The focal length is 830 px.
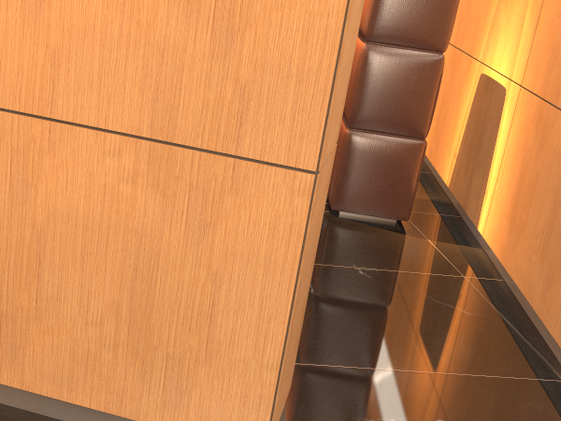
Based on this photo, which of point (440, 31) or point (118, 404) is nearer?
point (118, 404)

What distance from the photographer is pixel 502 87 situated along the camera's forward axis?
467 cm

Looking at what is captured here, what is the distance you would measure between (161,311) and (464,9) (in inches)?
167

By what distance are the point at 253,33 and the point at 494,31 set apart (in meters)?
3.34

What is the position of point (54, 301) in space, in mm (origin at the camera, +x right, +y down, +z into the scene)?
(-639, 258, 2307)

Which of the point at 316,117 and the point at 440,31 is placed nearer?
the point at 316,117

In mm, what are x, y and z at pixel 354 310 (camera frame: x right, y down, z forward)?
(321, 433, 3640)

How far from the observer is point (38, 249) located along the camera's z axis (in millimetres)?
2271

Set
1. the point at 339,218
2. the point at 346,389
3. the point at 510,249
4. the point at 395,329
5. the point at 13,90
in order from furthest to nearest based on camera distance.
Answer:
the point at 339,218, the point at 510,249, the point at 395,329, the point at 346,389, the point at 13,90

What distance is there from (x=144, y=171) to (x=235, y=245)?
0.31 m

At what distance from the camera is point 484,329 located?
368 centimetres

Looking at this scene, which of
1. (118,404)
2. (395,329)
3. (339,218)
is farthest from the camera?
(339,218)

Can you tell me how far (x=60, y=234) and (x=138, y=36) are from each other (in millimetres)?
595

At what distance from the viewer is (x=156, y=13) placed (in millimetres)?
2027

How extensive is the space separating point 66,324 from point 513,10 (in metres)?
3.34

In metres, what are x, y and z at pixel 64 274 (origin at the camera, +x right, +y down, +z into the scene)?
(-0.60, 0.18, 2.28)

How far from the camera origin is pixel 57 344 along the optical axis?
2.35 m

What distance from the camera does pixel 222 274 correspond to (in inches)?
86.3

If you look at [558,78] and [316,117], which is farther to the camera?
[558,78]

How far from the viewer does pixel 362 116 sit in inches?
184

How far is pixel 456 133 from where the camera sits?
550 cm

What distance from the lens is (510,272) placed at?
13.4 feet

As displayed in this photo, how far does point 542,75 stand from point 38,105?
8.89ft
